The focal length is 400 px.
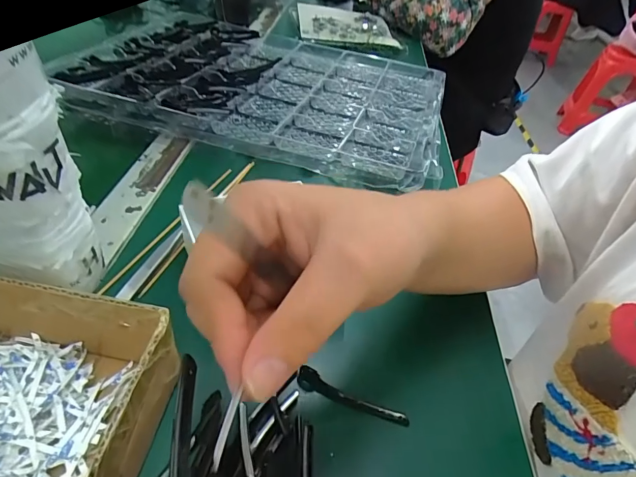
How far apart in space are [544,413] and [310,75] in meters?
0.49

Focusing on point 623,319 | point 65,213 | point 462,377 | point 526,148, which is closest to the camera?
point 623,319

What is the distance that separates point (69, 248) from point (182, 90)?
0.28 metres

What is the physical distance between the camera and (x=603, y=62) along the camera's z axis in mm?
2041

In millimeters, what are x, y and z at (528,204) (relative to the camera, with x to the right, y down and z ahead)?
(148, -24, 283)

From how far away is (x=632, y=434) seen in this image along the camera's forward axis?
0.592 ft

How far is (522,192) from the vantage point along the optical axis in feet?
0.97

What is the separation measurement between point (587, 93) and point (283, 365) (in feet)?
8.50

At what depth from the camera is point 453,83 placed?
902 mm

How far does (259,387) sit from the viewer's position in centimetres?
12.5

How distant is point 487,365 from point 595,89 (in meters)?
2.41

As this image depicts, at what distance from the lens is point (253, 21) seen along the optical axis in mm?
819

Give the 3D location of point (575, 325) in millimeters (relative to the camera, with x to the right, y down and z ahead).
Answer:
(143, 48, 223)

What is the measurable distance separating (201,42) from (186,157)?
26.8 centimetres

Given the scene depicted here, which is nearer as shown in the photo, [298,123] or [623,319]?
[623,319]

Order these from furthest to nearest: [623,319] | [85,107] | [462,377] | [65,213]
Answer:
[85,107] → [462,377] → [65,213] → [623,319]

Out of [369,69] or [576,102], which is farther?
[576,102]

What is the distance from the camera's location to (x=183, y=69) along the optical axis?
504 millimetres

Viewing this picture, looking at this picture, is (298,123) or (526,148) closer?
(298,123)

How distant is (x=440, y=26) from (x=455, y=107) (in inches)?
8.02

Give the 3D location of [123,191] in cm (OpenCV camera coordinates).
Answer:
(-18.1, -4.4, 37.5)

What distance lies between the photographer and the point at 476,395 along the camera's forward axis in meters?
0.30

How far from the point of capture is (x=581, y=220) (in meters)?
0.27
